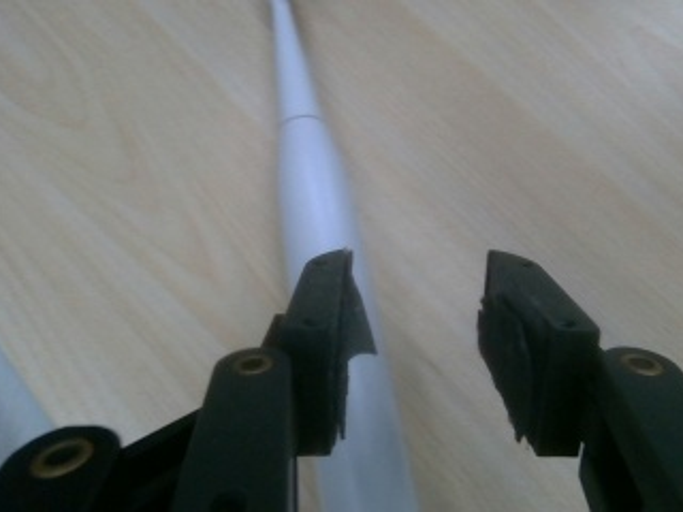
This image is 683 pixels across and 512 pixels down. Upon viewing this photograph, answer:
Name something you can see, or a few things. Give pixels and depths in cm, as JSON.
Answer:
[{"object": "toothbrush", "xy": [310, 182], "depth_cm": 15.6}]

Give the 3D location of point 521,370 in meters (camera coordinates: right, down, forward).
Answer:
(0.031, 0.020, 0.078)

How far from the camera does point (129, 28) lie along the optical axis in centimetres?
18.9

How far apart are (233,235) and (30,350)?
7.2 centimetres

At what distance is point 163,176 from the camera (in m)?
0.170

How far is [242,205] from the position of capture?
0.545 ft

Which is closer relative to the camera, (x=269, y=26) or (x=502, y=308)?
(x=502, y=308)

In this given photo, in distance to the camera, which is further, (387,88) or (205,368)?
(387,88)

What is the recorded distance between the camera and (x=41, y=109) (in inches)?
7.06

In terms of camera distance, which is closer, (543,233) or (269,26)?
(543,233)

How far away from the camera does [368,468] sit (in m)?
0.113

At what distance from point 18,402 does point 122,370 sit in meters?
0.032

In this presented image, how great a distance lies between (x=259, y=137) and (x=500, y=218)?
93 mm

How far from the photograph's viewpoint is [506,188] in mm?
166

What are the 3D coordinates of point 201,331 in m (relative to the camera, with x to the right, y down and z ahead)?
(-0.045, 0.025, 0.154)

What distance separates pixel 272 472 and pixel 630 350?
56 mm

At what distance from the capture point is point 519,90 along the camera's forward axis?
0.178 m

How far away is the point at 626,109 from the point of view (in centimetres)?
17.4
